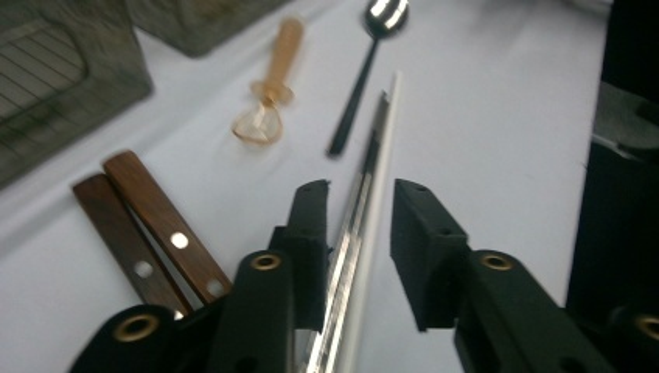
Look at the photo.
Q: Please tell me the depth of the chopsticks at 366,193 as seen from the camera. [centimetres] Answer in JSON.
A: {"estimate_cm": 18.8}
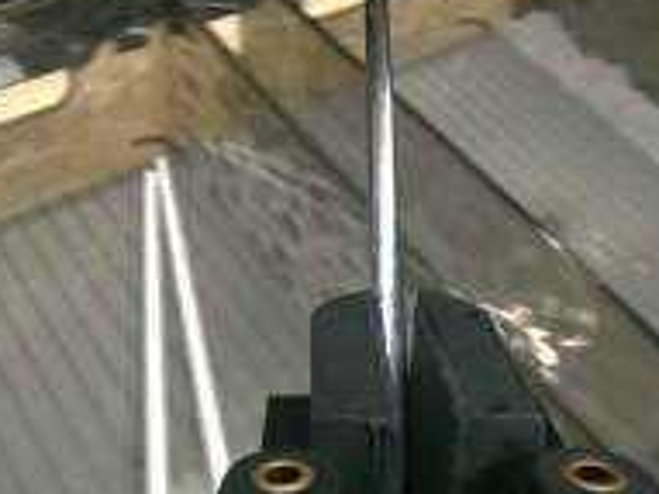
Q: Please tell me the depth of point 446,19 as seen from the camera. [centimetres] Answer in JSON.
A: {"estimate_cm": 38.7}
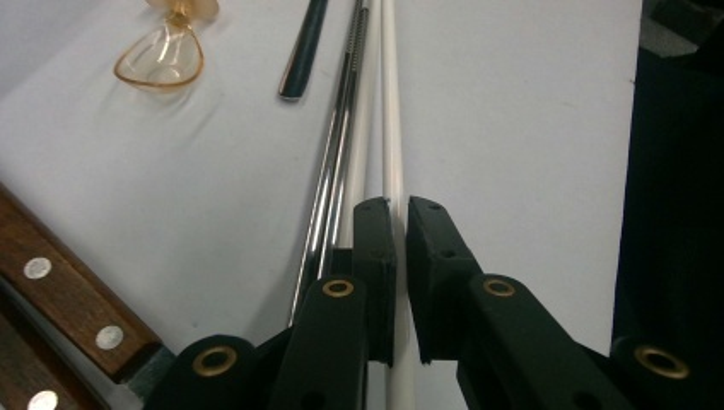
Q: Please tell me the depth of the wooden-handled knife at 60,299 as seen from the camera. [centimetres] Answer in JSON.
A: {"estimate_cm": 9.6}
